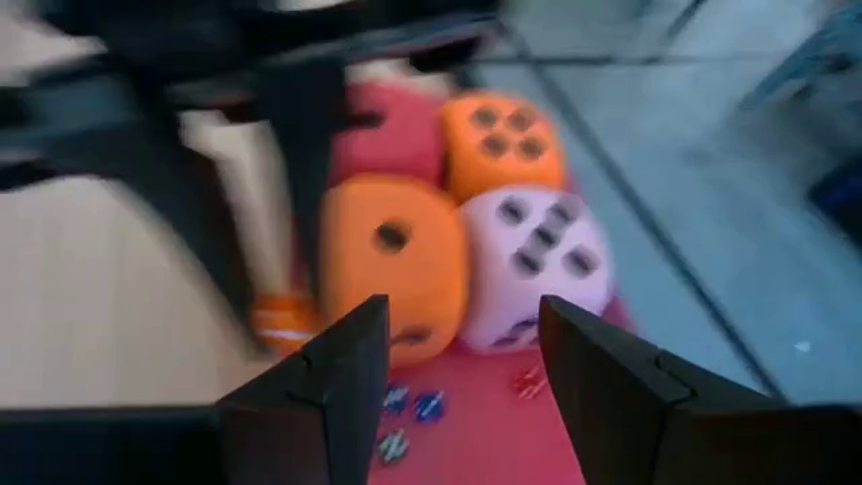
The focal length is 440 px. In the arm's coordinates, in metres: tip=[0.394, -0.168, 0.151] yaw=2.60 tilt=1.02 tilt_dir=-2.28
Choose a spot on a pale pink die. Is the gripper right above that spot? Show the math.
Pale pink die: at (539, 263)
Going straight down, the gripper lands at: (368, 448)
Offset right in the image ≈ 0.072 m
Offset up in the image ≈ 0.078 m
Image right, in the arm's axes = (cos(yaw), sin(yaw)) = (cos(2.60), sin(2.60)) = (-0.857, 0.516)
Image up, in the arm's axes = (-sin(yaw), cos(yaw)) = (-0.516, -0.857)
Move = offset right × image right + offset up × image up = 0.072 × (-0.857, 0.516) + 0.078 × (-0.516, -0.857) = (-0.102, -0.030) m
Goal = tip + move = (0.394, -0.168) + (-0.102, -0.030) = (0.292, -0.198) m
Length of the move = √((-0.102)² + (-0.030)²) = 0.106 m
Lined up (within 0.02 m)? 0.106 ≥ 0.02, so no
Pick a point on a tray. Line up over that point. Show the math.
Tray: at (465, 445)
Going straight down, the gripper lands at: (368, 448)
Offset right in the image ≈ 0.056 m
Offset up in the image ≈ 0.004 m
Image right, in the arm's axes = (cos(yaw), sin(yaw)) = (cos(2.60), sin(2.60)) = (-0.857, 0.516)
Image up, in the arm's axes = (-sin(yaw), cos(yaw)) = (-0.516, -0.857)
Move = offset right × image right + offset up × image up = 0.056 × (-0.857, 0.516) + 0.004 × (-0.516, -0.857) = (-0.050, 0.025) m
Goal = tip + move = (0.394, -0.168) + (-0.050, 0.025) = (0.344, -0.143) m
Length of the move = √((-0.050)² + 0.025²) = 0.056 m
Already lined up (within 0.02 m)? 0.056 ≥ 0.02, so no
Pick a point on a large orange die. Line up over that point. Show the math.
Large orange die: at (392, 263)
Going straight down, the gripper lands at: (368, 448)
Offset right in the image ≈ -0.007 m (as if seen from straight overhead; perspective puts the point's pixel right of the landing spot)
Offset up in the image ≈ 0.064 m
Image right, in the arm's axes = (cos(yaw), sin(yaw)) = (cos(2.60), sin(2.60)) = (-0.857, 0.516)
Image up, in the arm's axes = (-sin(yaw), cos(yaw)) = (-0.516, -0.857)
Move = offset right × image right + offset up × image up = -0.007 × (-0.857, 0.516) + 0.064 × (-0.516, -0.857) = (-0.027, -0.058) m
Goal = tip + move = (0.394, -0.168) + (-0.027, -0.058) = (0.367, -0.226) m
Length of the move = √((-0.027)² + (-0.058)²) = 0.064 m
Already lined up (within 0.02 m)? 0.064 ≥ 0.02, so no
